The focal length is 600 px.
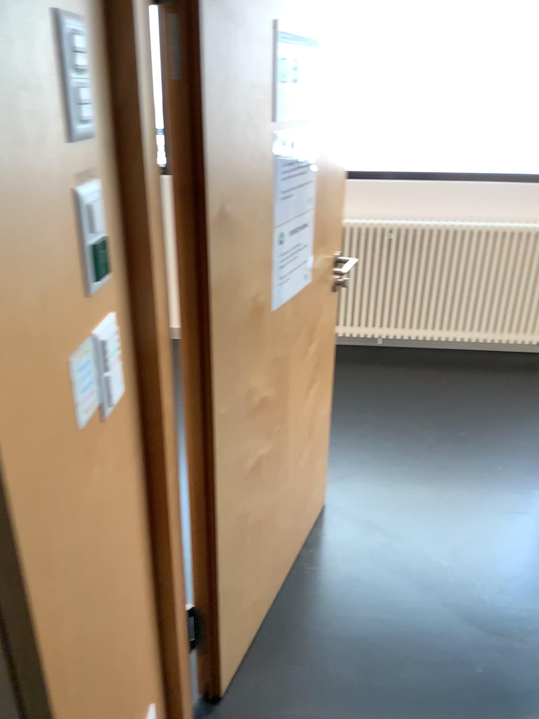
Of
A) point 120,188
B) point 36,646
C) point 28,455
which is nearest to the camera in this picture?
point 28,455

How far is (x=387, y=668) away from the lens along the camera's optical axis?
5.75 ft

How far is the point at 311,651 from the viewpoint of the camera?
71.2 inches

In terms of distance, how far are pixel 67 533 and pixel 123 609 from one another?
33 cm

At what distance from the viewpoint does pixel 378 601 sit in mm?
1988

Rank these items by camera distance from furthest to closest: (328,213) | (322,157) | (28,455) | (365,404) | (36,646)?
(365,404), (328,213), (322,157), (36,646), (28,455)

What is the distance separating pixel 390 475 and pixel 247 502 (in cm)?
118

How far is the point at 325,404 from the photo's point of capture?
2178 millimetres

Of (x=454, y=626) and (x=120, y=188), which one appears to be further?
(x=454, y=626)

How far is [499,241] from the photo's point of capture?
352 centimetres

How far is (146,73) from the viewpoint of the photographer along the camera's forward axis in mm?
939

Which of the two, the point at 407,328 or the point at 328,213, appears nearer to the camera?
the point at 328,213

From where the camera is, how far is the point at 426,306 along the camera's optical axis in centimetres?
373

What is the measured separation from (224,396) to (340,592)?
1.02 meters

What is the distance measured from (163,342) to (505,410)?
255 cm

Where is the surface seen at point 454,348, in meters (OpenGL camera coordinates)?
(1.19, 0.02, -3.81)

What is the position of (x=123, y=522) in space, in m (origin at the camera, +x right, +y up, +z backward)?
(-0.25, -0.30, -1.04)

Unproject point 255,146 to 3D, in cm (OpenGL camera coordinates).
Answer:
(-3, 44, -129)

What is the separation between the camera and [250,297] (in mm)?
1404

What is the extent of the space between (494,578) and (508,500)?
48cm

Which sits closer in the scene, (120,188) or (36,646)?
(36,646)

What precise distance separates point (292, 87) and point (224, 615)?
1.36 m

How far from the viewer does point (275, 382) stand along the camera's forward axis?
1.66m
